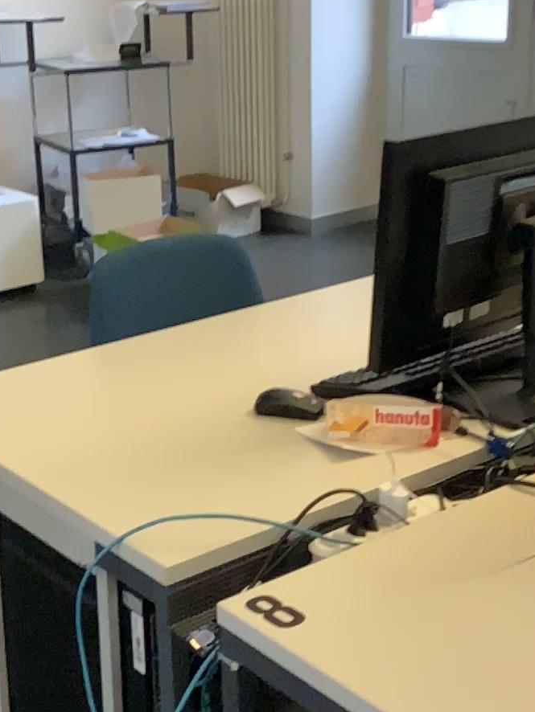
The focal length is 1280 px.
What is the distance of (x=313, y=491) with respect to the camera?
1.78m

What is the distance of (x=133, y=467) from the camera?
186cm

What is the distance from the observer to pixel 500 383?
211 centimetres

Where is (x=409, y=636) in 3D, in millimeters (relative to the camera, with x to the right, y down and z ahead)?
(156, 308, 1422)

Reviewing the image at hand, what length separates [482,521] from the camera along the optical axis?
1.68 metres

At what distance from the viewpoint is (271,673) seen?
1423 mm

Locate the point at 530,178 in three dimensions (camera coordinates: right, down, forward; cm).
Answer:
(41, -28, 204)

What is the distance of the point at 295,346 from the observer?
2354mm

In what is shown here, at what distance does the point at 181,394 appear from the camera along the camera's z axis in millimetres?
2128

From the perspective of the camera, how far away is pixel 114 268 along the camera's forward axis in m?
2.60

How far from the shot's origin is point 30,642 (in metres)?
2.01
